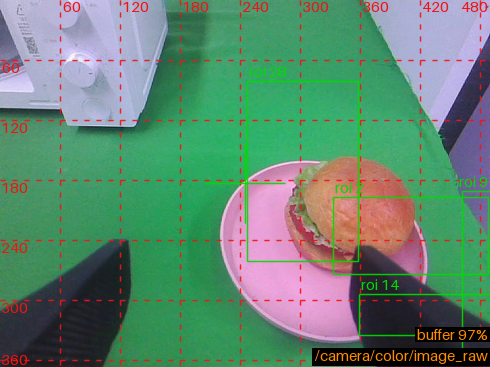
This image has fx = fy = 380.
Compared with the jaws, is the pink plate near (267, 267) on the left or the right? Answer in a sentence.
Relative to the end effector, the pink plate near (267, 267) falls on the right.
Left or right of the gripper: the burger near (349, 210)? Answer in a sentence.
For alignment with the burger near (349, 210), the direction of travel is right.
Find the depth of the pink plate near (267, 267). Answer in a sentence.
The pink plate near (267, 267) has a depth from the camera of 38.1 cm.
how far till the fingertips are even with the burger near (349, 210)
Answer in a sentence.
Along the gripper's pointing direction, the burger near (349, 210) lies ahead of the fingertips by 19.2 cm.
